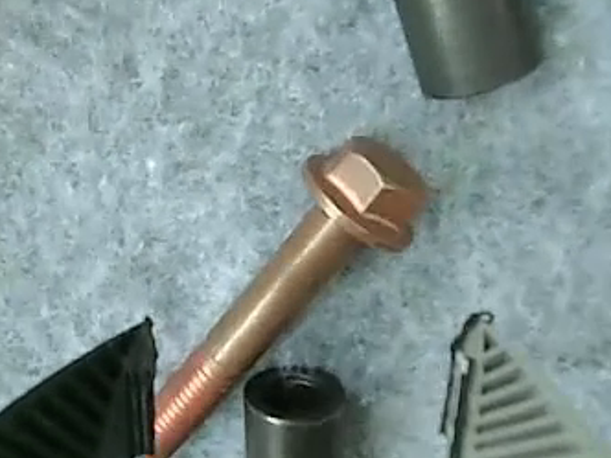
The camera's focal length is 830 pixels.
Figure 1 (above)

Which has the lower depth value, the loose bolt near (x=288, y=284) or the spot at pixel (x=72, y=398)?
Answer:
the spot at pixel (x=72, y=398)
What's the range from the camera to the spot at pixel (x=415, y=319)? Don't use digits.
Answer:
six inches
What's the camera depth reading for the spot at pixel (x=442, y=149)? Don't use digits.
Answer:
five inches
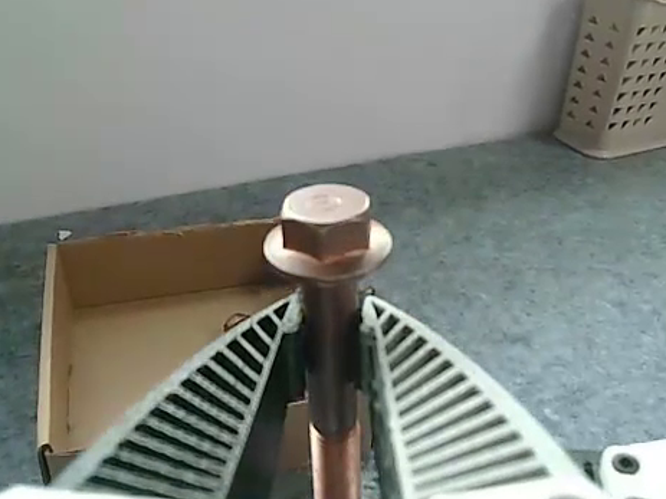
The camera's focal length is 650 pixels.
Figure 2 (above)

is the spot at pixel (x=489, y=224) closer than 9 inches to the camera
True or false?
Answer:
false
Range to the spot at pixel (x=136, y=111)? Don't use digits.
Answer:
nineteen inches
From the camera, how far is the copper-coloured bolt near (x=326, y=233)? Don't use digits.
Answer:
four inches
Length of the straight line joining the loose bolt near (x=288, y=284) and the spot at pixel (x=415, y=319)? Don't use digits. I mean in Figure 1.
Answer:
one inch
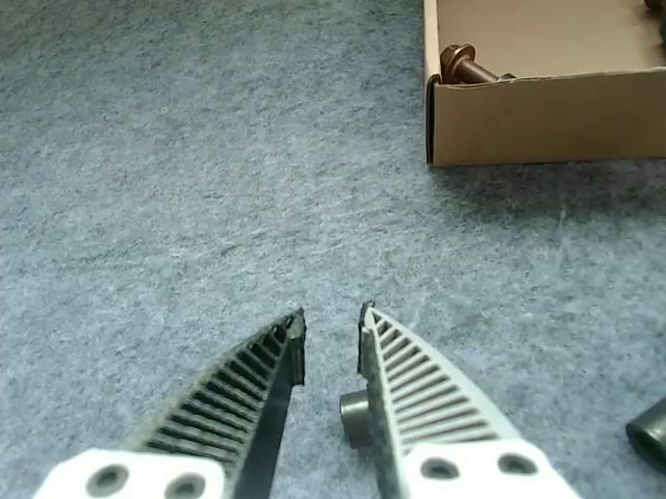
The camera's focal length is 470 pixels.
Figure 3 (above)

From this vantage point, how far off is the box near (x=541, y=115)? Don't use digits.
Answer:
seven inches
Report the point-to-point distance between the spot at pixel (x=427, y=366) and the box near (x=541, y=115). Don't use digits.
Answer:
five inches
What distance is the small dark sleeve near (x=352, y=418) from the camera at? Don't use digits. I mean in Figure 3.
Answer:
six inches
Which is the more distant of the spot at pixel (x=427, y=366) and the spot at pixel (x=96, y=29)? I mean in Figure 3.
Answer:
the spot at pixel (x=96, y=29)
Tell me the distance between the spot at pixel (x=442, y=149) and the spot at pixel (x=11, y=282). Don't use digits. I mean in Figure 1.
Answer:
three inches
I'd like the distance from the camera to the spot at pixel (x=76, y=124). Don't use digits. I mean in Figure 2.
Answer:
eighteen inches
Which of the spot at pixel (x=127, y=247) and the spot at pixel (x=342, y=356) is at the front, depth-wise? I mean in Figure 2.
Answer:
the spot at pixel (x=342, y=356)
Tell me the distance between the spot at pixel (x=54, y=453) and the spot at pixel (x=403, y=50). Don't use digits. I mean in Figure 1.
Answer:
three inches
